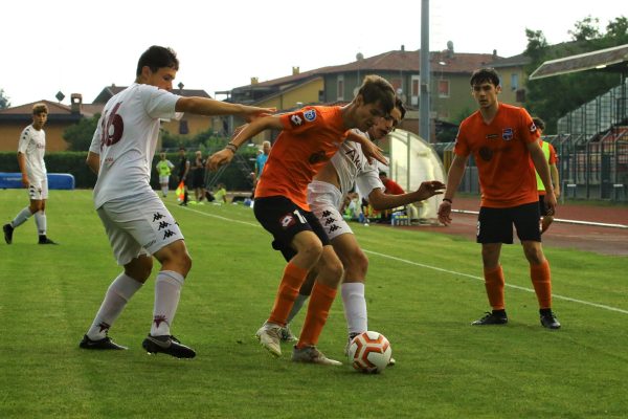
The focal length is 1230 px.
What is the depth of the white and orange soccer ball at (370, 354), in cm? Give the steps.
Opposite edges: (348, 351), (392, 351)
Real size ≈ 28.2 cm
Apparent size = 392 - 348 = 44 px
Depth = focal length * real size / apparent size = 1230 * 28.2 / 44 = 788.3 cm
